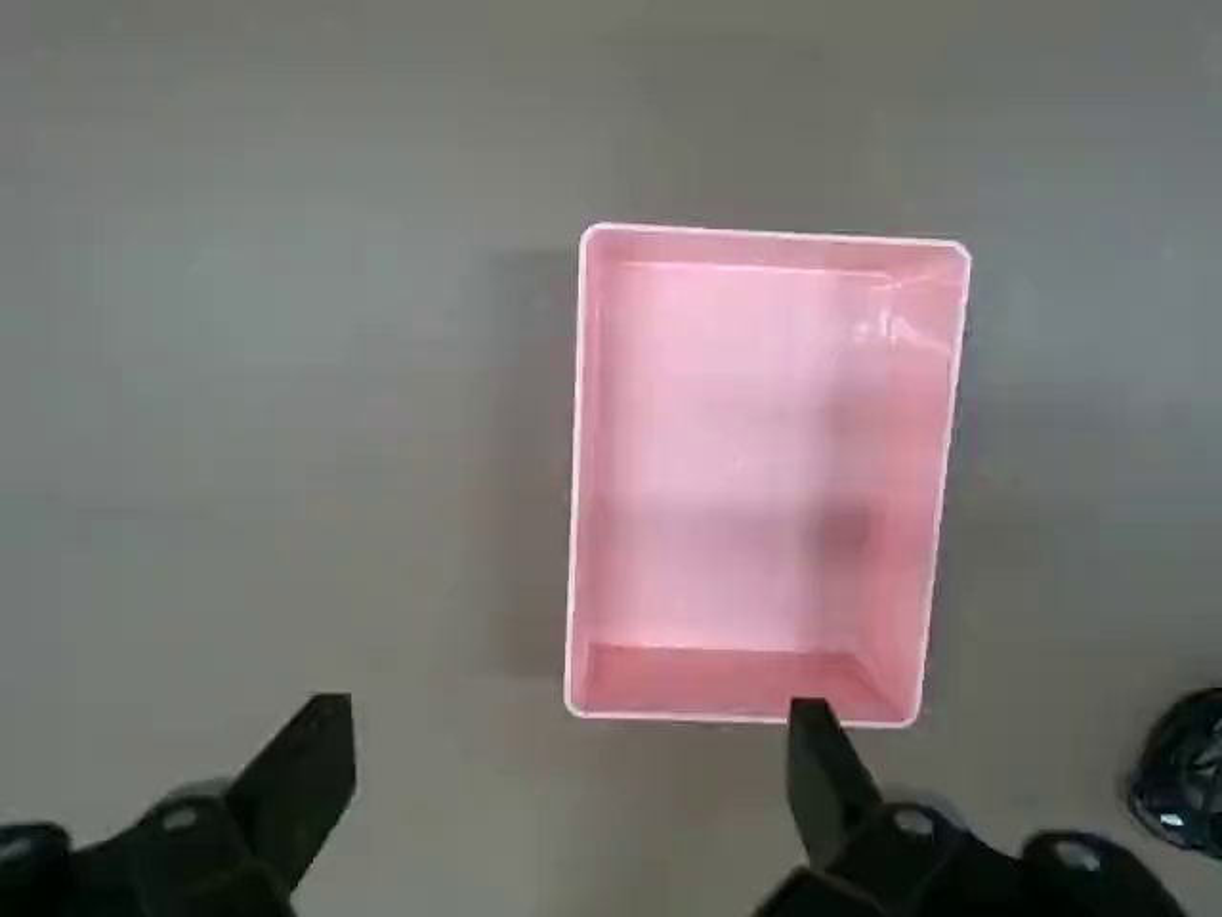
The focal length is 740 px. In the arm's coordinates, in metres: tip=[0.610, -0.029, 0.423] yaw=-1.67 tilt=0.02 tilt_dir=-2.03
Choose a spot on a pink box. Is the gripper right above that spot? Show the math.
Pink box: at (764, 470)
Spot straight below the gripper: (600, 462)
Offset right in the image ≈ 0.126 m
Offset up in the image ≈ -0.009 m
Image right, in the arm's axes = (cos(yaw), sin(yaw)) = (cos(-1.67), sin(-1.67)) = (-0.099, -0.995)
Image up, in the arm's axes = (-sin(yaw), cos(yaw)) = (0.995, -0.099)
Move = offset right · image right + offset up · image up = 0.126 · (-0.099, -0.995) + (-0.009) · (0.995, -0.099) = (-0.021, -0.124) m
Goal = tip + move = (0.610, -0.029) + (-0.021, -0.124) = (0.589, -0.153) m
Distance to move = √((-0.021)² + (-0.124)²) = 0.126 m
Lined up (within 0.02 m)? 0.126 ≥ 0.02, so no
